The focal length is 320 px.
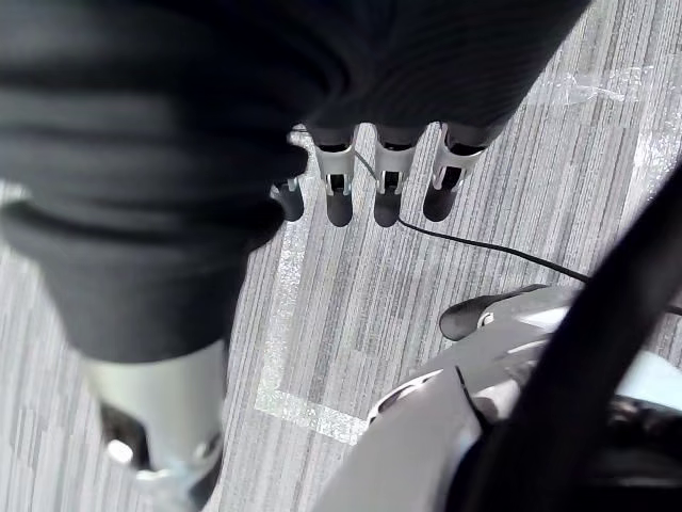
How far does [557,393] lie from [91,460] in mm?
1100

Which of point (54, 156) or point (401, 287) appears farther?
point (401, 287)

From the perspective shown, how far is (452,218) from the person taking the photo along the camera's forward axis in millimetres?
539

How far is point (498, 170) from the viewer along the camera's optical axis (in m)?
0.52

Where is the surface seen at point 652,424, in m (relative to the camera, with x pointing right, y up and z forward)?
(0.090, -0.043, 0.088)

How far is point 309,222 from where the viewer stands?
62.5cm

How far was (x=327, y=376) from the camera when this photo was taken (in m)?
0.61

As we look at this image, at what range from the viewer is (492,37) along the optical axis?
61mm

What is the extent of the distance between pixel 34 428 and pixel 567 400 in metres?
1.29

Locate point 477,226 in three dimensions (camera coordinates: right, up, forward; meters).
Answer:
(0.238, 0.069, 0.526)

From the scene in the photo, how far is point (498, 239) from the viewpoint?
1.693 feet

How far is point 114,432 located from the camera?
0.197 ft

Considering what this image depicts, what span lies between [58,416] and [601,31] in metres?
1.42

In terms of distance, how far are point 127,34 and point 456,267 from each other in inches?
21.65

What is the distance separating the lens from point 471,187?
0.53m

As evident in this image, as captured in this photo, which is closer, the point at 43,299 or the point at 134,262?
the point at 134,262

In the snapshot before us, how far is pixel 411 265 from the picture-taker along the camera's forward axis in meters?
0.56

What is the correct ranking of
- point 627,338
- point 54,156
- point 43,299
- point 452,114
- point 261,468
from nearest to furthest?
point 54,156
point 627,338
point 452,114
point 261,468
point 43,299

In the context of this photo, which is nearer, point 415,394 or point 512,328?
point 415,394

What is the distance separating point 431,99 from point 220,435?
0.09m

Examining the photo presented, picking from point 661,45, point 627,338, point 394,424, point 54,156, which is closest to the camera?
point 54,156

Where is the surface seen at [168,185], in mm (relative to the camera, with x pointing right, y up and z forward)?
(-23, 12, 45)

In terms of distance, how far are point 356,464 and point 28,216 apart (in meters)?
0.10
